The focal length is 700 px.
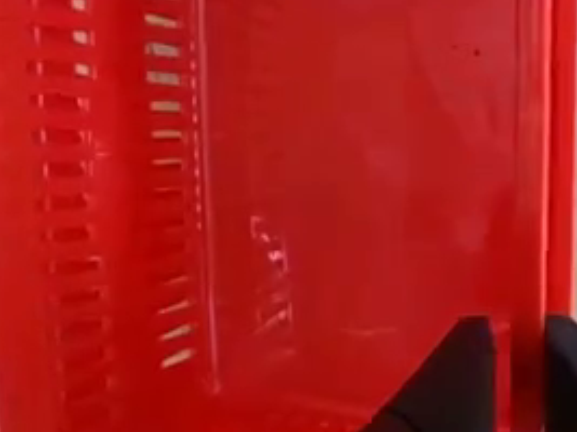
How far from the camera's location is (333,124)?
0.638ft

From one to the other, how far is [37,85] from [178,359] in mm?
82

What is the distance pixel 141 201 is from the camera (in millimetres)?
192

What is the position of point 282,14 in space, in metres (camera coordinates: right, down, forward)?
(-0.001, -0.055, 0.195)

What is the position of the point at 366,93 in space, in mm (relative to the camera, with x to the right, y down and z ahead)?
(21, -33, 190)

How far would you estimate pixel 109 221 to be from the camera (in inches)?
7.16

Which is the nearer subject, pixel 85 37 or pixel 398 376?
pixel 85 37

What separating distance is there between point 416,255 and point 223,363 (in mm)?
66

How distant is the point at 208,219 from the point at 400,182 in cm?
5.7

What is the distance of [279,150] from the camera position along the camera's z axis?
201mm

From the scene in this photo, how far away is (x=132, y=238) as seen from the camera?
189mm

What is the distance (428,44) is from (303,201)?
2.18 inches

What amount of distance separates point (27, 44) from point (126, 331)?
0.232ft

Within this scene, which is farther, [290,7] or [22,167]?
[290,7]

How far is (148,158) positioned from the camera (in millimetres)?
193

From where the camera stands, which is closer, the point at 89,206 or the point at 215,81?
the point at 89,206

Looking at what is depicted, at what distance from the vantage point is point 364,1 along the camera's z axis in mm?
187

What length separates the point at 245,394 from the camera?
0.693ft

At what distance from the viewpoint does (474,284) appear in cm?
18.4

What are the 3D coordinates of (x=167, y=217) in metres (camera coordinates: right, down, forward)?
(-0.031, 0.000, 0.200)
